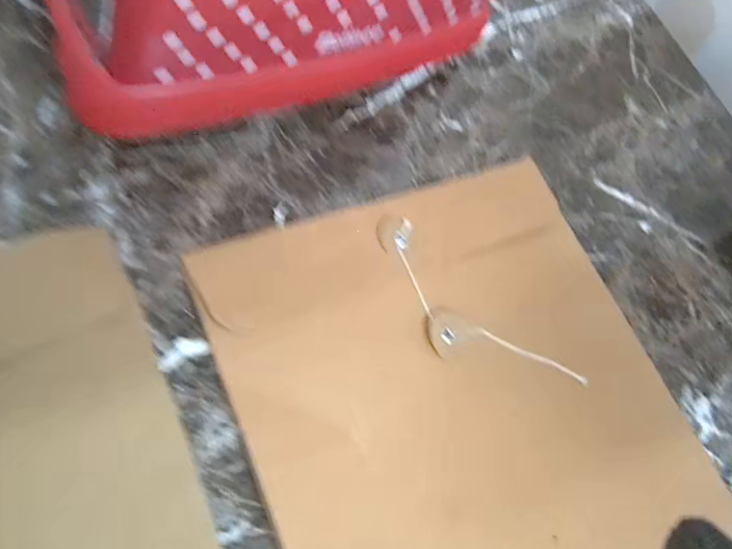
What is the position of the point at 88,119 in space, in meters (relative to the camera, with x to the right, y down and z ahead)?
(-0.134, -0.070, 0.319)

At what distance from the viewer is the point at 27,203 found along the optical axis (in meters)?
0.311

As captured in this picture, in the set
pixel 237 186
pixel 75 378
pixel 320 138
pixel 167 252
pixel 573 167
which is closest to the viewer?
pixel 75 378

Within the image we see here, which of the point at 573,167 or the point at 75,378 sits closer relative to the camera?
the point at 75,378

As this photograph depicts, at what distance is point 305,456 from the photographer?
0.321m

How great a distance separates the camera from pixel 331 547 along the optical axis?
0.311 metres

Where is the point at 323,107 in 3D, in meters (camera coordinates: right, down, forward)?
(-0.026, -0.093, 0.404)

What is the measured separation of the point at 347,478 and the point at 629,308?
21.0 centimetres

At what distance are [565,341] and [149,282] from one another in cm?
22.8

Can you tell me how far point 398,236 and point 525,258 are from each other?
80mm

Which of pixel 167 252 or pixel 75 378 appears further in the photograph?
pixel 167 252

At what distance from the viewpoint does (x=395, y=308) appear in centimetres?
36.9

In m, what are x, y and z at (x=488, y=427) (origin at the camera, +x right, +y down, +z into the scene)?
(0.058, 0.068, 0.365)

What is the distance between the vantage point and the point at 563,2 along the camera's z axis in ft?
1.781

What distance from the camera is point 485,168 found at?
0.438 metres

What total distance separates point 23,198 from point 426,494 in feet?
0.738

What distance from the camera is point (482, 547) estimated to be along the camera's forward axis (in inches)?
13.40

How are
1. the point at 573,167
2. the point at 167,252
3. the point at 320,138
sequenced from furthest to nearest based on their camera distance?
the point at 573,167, the point at 320,138, the point at 167,252

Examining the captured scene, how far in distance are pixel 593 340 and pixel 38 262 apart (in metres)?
0.296

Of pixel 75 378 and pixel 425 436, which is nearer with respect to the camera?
pixel 75 378

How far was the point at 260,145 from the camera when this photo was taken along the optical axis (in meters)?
0.376

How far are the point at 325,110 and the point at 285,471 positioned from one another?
191mm

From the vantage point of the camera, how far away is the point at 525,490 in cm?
36.0
